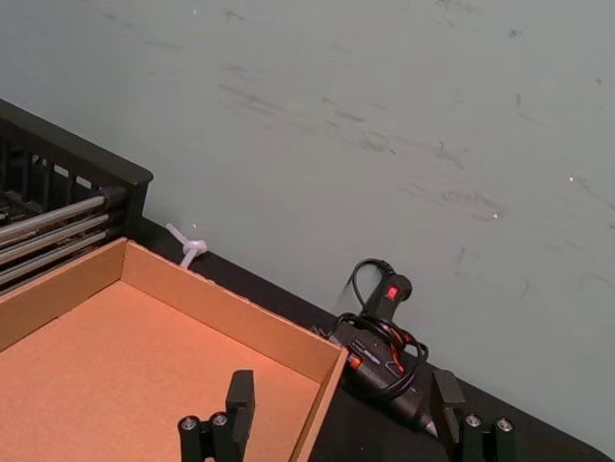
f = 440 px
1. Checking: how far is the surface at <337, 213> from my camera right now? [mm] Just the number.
410
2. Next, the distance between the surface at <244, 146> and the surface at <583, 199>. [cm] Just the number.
29.6
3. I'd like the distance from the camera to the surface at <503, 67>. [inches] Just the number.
13.0
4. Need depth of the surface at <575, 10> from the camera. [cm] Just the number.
30.5
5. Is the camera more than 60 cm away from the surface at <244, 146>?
No
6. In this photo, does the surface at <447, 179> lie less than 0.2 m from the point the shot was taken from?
No
